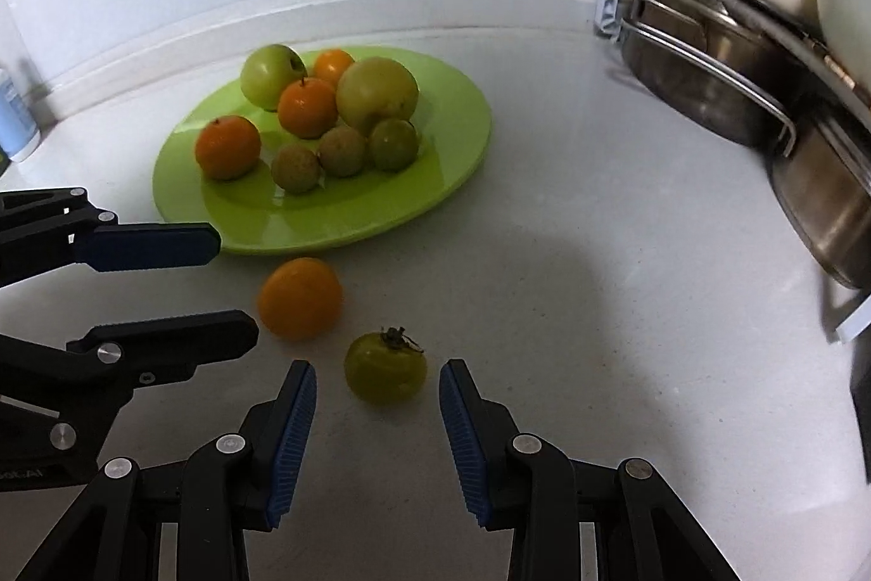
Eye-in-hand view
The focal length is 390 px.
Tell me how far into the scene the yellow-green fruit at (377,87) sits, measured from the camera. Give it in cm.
20.4 cm, roughly.
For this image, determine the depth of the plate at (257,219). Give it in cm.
It's about 19.2 cm away.
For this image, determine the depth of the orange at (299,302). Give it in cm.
The depth is 14.7 cm.
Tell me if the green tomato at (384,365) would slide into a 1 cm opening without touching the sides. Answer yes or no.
no
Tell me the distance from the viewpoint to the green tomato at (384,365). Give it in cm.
13.0 cm from the camera.
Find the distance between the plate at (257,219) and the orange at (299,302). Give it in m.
That's roughly 0.067 m.
